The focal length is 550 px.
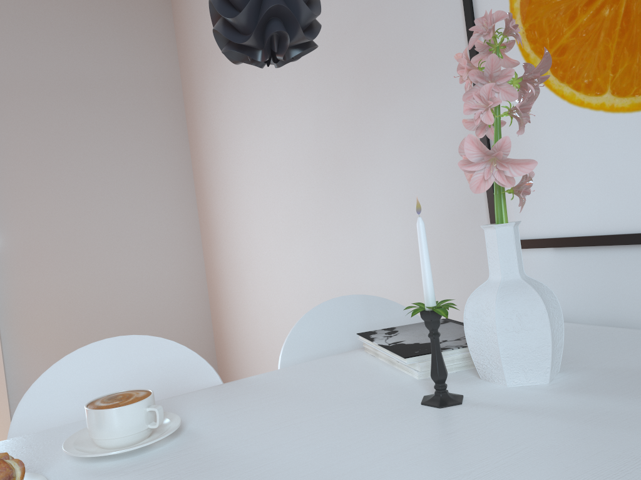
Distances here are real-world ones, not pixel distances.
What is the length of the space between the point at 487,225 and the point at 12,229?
2.70 metres

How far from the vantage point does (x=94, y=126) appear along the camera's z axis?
122 inches

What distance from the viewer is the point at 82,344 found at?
3.01 m

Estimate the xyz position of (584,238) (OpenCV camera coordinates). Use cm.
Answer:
(58, 1, 115)

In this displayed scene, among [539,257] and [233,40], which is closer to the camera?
[233,40]

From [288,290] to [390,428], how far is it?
1.69 metres

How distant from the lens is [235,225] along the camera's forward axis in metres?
2.85

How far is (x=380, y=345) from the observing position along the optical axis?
1018 millimetres

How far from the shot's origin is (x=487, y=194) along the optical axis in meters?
1.36

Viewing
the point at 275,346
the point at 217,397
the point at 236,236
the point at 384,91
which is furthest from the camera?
the point at 236,236

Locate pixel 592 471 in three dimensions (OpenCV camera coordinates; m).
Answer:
(0.28, 0.23, 0.54)

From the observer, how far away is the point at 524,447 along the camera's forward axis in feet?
2.00

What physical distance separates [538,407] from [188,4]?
9.70 feet

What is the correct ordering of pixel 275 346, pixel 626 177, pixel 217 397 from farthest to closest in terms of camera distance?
pixel 275 346
pixel 626 177
pixel 217 397

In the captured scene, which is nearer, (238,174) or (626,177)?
(626,177)

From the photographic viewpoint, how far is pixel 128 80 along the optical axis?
10.5 feet

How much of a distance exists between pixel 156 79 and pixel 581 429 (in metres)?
3.11

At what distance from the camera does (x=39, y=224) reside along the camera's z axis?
116 inches

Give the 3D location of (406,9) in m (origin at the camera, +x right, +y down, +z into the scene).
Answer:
(0.29, -0.63, 1.56)

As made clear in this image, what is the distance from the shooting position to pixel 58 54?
3.03 metres

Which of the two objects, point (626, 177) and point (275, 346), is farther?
point (275, 346)

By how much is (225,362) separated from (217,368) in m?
0.15

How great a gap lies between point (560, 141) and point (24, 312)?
8.83 feet
